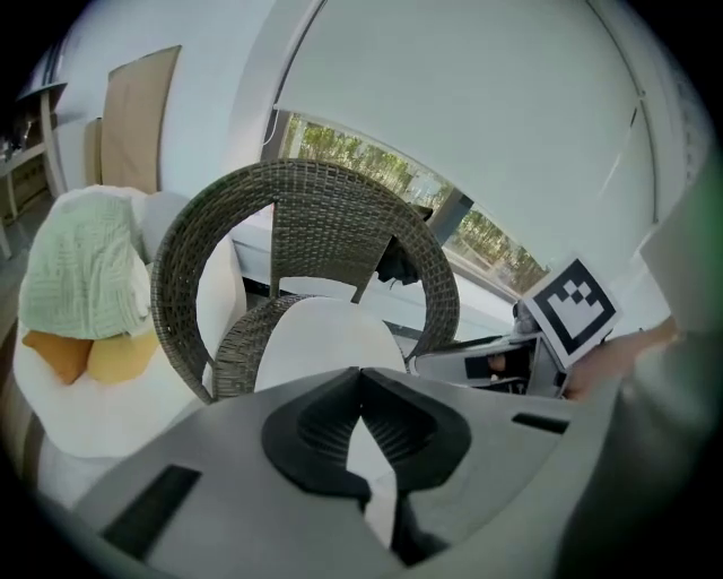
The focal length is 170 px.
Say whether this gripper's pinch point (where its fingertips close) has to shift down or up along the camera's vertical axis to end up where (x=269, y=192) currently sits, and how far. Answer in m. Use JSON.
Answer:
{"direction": "up", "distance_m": 0.225}

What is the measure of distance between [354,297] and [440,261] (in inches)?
9.97

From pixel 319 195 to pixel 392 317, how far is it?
683mm

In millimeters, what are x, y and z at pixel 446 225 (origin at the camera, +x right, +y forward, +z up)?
(425, 776, 309)

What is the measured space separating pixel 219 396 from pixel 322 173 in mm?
450

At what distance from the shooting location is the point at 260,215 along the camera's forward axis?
1.876 ft

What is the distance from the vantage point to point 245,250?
23.88 inches

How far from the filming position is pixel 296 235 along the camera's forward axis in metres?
0.344

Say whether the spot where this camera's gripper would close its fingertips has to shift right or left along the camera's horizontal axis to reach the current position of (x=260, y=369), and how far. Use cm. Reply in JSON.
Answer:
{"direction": "left", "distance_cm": 18.9}

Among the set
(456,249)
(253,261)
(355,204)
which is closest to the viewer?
(355,204)

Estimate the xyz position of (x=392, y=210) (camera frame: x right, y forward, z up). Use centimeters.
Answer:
(7.3, 38.2, 18.1)

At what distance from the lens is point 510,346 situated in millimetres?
109

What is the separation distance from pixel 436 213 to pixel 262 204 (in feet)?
2.727

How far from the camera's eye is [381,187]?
36.1 centimetres

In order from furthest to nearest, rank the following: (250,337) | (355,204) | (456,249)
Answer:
1. (456,249)
2. (355,204)
3. (250,337)

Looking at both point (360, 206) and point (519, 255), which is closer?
point (360, 206)

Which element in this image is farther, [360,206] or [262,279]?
[262,279]

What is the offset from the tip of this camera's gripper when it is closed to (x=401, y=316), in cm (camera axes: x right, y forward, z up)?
(19.5, 74.2, -9.4)

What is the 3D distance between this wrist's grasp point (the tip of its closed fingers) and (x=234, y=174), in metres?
0.324

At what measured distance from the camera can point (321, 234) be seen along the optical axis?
37.1 cm

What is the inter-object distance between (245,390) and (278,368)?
7.1 cm

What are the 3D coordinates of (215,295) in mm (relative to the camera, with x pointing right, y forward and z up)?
(-398, 380, -23)

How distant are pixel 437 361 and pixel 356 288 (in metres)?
0.367

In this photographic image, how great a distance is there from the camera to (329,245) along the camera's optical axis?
1.284 ft

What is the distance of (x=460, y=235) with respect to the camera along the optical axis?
3.160 ft

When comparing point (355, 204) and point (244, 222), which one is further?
point (244, 222)

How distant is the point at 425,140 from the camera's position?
1.626 feet
